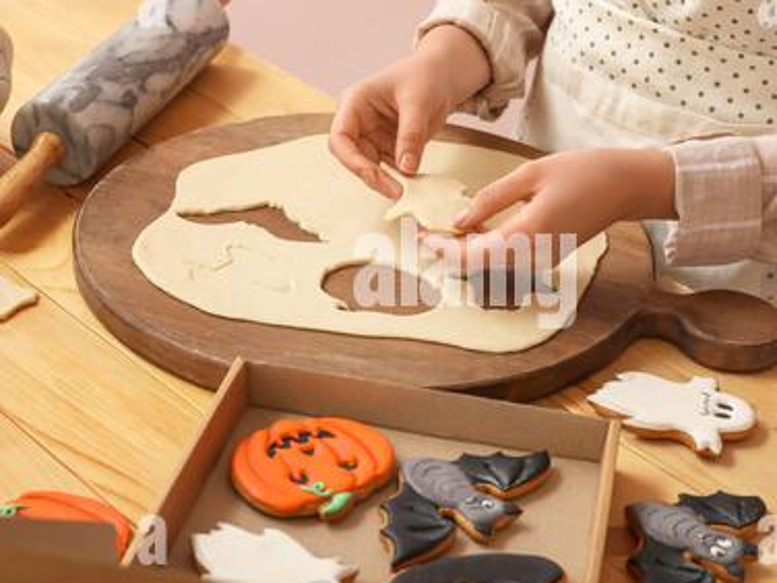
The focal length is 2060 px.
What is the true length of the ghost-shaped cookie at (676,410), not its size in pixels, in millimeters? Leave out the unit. 91
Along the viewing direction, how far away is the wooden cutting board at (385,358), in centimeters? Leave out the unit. 116.9
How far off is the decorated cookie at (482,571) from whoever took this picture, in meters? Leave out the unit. 1.000
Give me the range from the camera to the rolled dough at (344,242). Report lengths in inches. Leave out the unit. 50.1
